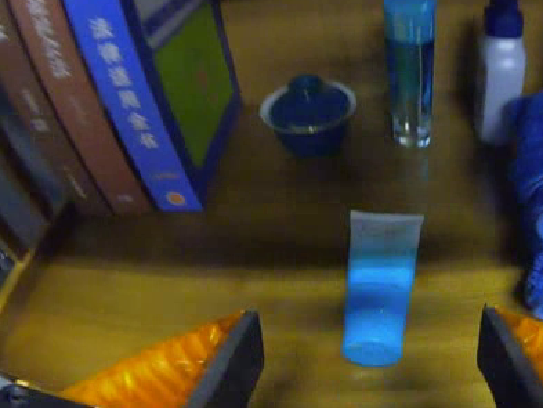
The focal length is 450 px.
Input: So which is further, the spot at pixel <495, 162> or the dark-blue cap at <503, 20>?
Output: the spot at pixel <495, 162>
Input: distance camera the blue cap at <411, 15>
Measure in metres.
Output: 0.278m
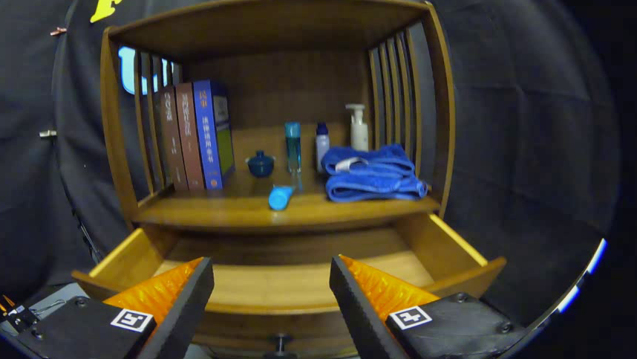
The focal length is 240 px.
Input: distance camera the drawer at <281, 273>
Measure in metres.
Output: 0.408m
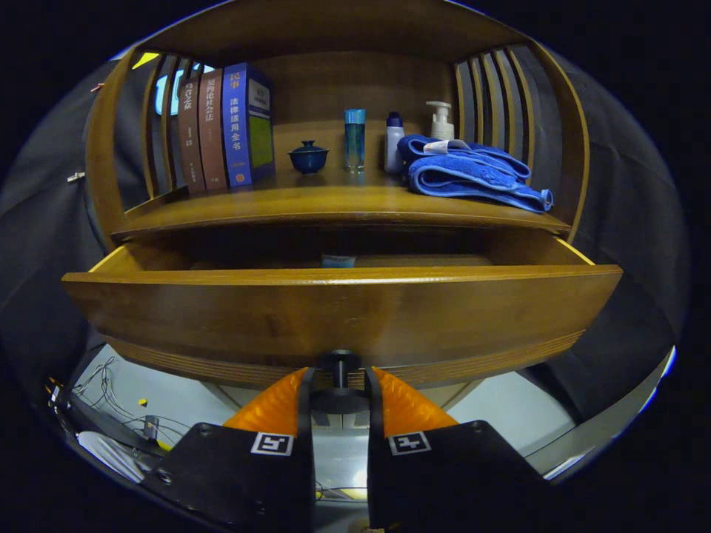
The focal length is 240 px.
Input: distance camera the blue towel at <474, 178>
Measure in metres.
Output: 0.228m
